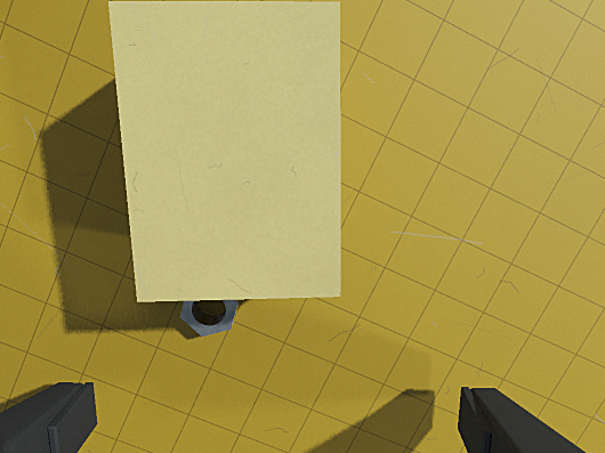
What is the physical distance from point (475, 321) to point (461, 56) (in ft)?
0.223

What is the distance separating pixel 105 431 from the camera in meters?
0.146

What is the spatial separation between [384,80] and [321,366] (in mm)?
76

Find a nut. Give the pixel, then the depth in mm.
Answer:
[208,321], 135 mm

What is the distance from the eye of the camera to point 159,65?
8.6 centimetres

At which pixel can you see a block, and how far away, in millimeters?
[231, 146], 89 millimeters

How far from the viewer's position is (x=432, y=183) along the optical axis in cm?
13.2

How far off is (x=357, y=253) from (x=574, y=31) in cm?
7.5

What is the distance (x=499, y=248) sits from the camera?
5.33 inches

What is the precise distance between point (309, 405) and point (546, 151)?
0.299 ft

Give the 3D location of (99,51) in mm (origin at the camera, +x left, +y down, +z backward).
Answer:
(46, -40, -125)

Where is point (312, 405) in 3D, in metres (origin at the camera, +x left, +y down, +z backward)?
(-0.003, 0.049, -0.144)

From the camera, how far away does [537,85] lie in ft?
0.417

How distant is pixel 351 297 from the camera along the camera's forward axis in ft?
0.453

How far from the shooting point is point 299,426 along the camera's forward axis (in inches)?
5.74

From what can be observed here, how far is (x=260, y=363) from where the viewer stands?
0.465ft
